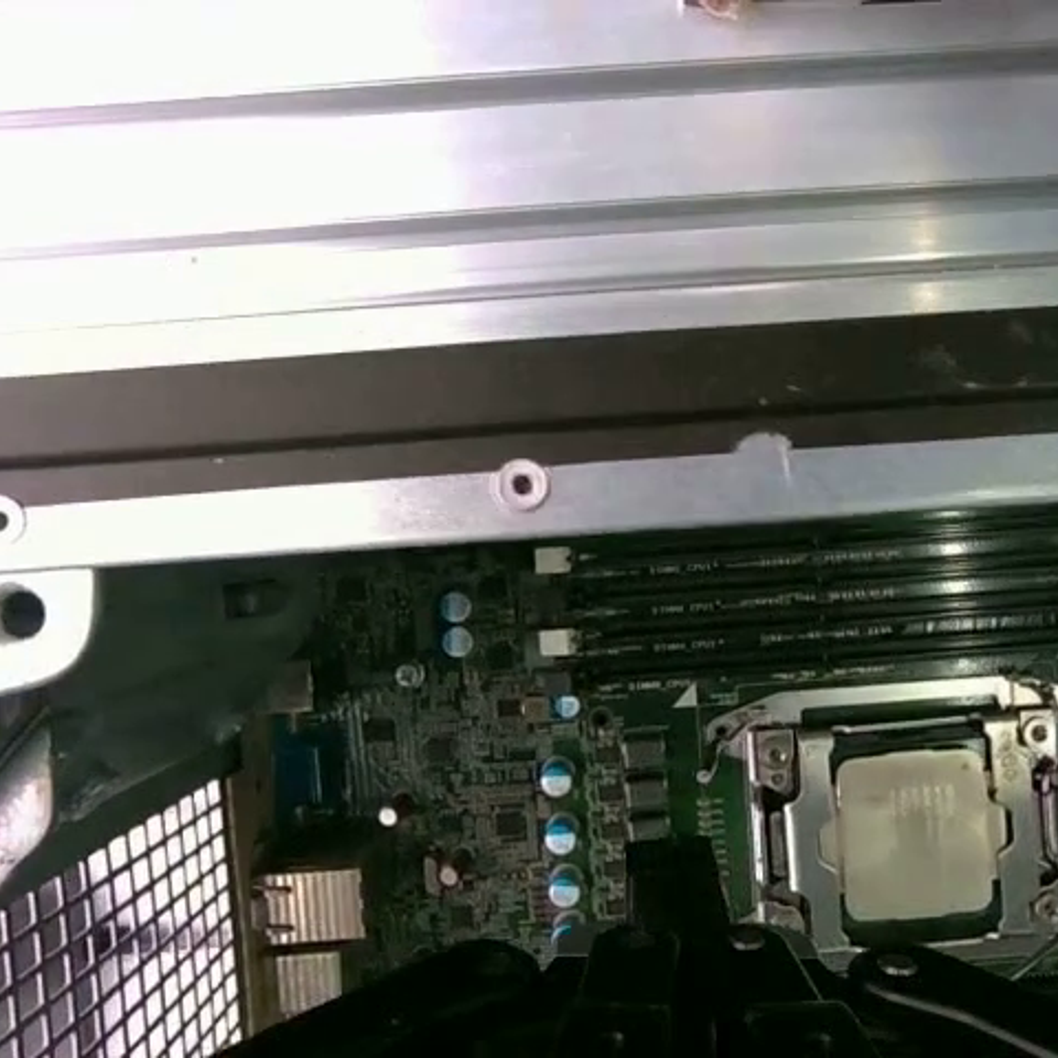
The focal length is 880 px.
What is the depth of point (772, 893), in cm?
22.8
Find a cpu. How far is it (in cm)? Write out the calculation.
Position in the image: (918, 825)
Endpoints: (910, 750), (929, 919)
Span in the image = √((929 - 910)² + (919 - 750)²) = 170 px
Actual span ≈ 4.4 cm
Depth = focal length · actual span / span in the image = 880 · 4.4 / 170 = 22.8 cm
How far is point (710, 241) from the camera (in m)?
0.257
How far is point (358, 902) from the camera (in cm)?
20.3
